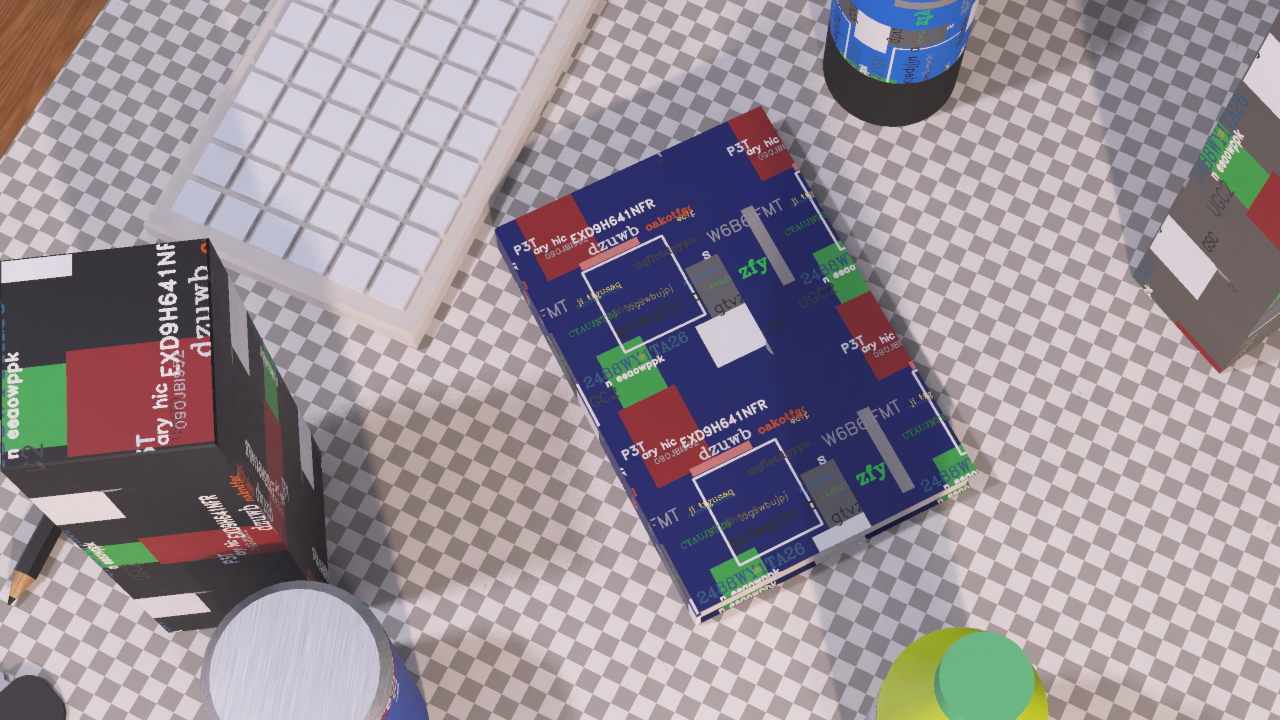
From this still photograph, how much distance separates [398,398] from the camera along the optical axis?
33.46 inches

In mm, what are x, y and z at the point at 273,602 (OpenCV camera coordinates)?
(-126, 83, 695)

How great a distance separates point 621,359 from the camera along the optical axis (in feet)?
2.73

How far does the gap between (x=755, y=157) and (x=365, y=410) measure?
19.7 centimetres

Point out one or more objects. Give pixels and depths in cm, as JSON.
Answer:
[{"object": "box", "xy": [157, 427], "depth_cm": 61.3}]

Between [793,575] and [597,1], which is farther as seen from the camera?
[597,1]

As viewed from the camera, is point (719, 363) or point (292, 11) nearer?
point (719, 363)

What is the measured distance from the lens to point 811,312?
0.84 meters

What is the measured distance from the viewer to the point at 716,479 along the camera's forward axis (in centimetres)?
81.4

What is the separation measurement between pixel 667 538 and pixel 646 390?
0.06 m

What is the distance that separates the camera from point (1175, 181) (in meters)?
0.88

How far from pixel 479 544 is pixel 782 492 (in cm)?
12.6

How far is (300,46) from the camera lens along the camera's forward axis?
2.931ft

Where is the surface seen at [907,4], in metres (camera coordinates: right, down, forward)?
(0.105, -0.140, 0.794)

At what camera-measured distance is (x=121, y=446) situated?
61.1 cm

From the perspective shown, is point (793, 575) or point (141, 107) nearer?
point (793, 575)

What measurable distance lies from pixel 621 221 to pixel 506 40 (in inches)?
4.09

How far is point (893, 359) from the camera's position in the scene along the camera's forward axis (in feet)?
2.73
